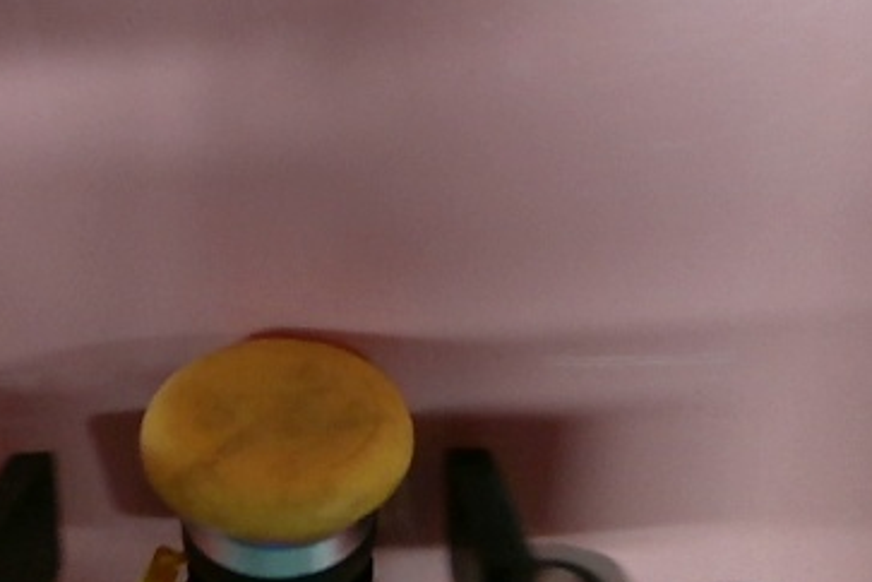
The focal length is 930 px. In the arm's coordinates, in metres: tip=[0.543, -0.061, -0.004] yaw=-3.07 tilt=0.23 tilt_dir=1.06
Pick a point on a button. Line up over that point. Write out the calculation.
Button: pixel (272, 448)
Spot straight below the gripper: (252, 496)
Gap right in the image ~ 0.008 m
Gap up in the image ~ 0.027 m
Image right, in the arm's axes = (cos(yaw), sin(yaw)) = (cos(-3.07), sin(-3.07)) = (-0.997, -0.072)
Image up, in the arm's axes = (-sin(yaw), cos(yaw)) = (0.072, -0.997)
Move = gap right * image right + gap up * image up = 0.008 * (-0.997, -0.072) + 0.027 * (0.072, -0.997) = (-0.006, -0.027) m
New position = tip + move = (0.543, -0.061) + (-0.006, -0.027) = (0.537, -0.088) m
Length of the move = sqrt((-0.006)**2 + (-0.027)**2) = 0.028 m
Lined up before moving (within 0.02 m)? 0.028 >= 0.02, so no
